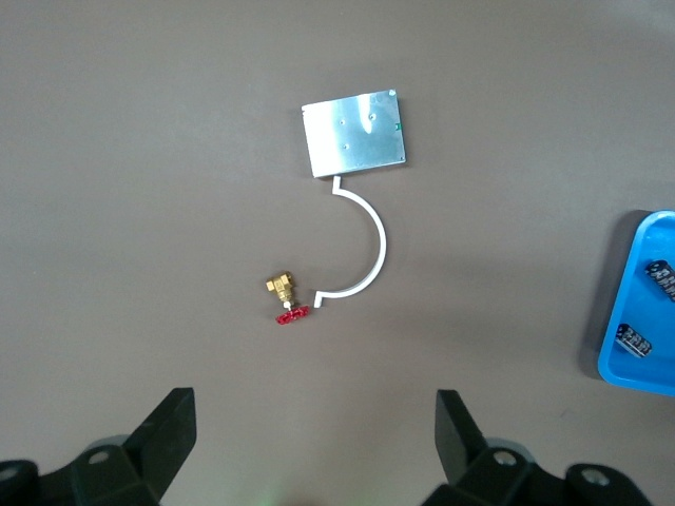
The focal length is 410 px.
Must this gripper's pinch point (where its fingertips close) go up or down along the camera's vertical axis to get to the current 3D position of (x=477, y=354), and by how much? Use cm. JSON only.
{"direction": "down", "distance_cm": 9.1}

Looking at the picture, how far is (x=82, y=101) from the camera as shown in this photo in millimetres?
613

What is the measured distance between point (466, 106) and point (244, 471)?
688mm

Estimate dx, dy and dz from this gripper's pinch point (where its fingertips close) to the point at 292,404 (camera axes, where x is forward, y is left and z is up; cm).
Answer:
(50.8, 6.9, -18.0)

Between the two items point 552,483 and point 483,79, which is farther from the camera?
point 483,79

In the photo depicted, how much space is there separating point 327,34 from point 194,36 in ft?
0.636

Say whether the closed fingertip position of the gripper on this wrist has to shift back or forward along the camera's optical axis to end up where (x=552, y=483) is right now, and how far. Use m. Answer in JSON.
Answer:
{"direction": "back", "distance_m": 0.063}

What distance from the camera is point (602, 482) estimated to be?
0.303ft

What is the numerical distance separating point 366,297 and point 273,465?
13.17 inches

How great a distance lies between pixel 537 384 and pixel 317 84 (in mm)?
569

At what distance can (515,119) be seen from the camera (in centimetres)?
58.2

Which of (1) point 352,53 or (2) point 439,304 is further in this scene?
(2) point 439,304

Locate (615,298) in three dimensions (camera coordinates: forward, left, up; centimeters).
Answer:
(61.4, -41.6, -6.3)

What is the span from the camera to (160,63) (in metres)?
0.598

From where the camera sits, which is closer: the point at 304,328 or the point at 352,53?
the point at 352,53

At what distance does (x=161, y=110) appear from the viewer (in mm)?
609

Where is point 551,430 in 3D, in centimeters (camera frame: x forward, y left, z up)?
(65.3, -33.9, -27.9)

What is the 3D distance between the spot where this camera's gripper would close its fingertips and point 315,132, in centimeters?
46.3

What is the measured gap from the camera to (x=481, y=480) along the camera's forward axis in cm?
9.6

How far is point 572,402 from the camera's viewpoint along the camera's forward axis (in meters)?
0.644

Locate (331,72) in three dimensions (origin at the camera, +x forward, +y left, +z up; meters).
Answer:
(0.586, 0.013, 0.267)

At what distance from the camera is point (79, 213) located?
641 mm

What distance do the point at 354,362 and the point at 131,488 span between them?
1.915 ft

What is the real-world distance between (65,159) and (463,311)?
66.0 cm

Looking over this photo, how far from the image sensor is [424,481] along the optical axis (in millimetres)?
680
